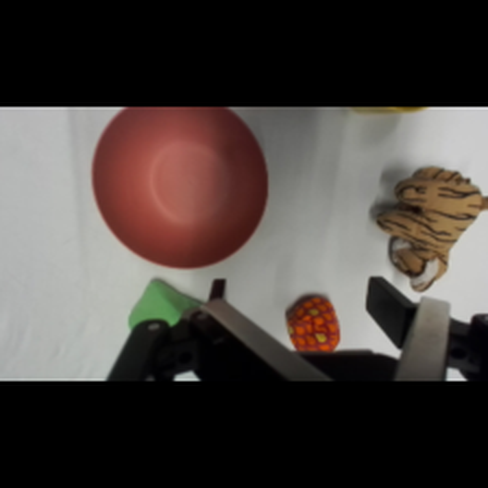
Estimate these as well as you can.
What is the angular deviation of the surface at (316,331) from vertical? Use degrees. 63 deg
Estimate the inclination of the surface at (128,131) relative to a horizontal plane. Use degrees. 68 deg
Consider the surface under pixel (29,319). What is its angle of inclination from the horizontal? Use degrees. 0 deg
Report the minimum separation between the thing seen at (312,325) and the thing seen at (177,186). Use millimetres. 117 millimetres
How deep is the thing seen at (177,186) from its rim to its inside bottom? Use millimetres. 54 millimetres
